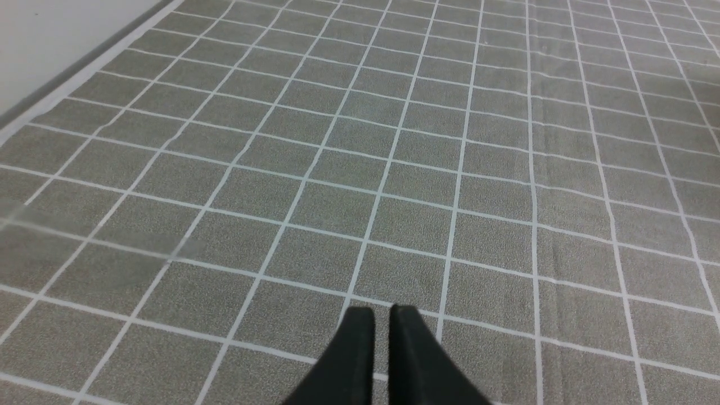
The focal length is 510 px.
Q: Could you work out the distance between the spot at pixel (x=125, y=379) and the spot at pixel (x=422, y=201) in cm? Round it. Don't use digits.
A: nineteen centimetres
Q: Length of the straight line joining the spot at pixel (x=380, y=95) and the spot at pixel (x=577, y=347) in cm? Round it. Don't use digits.
A: twenty-four centimetres
Q: Is the spot at pixel (x=380, y=95) nearer to the point the photo was taken from than the spot at pixel (x=422, y=201)? Answer yes or no.
A: no
Q: farther from camera: the spot at pixel (x=244, y=151) or the spot at pixel (x=203, y=61)?
A: the spot at pixel (x=203, y=61)
Q: In this picture, how far from the camera is the spot at pixel (x=4, y=60) in cm? Round it. Don't use digits.
A: thirty-six centimetres
